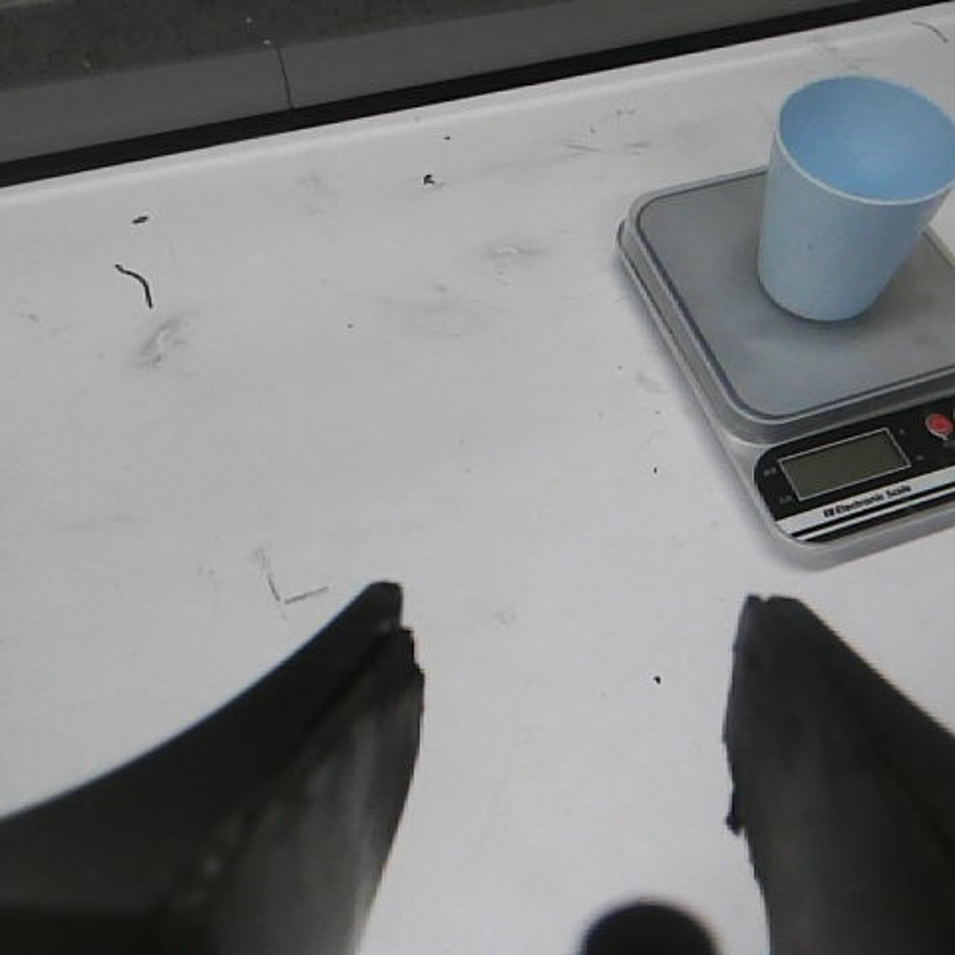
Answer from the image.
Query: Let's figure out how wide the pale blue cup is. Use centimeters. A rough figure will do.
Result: About 7 centimetres
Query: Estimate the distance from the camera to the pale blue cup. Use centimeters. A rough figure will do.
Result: About 43 centimetres
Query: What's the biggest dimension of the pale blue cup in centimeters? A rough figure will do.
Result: About 10 centimetres
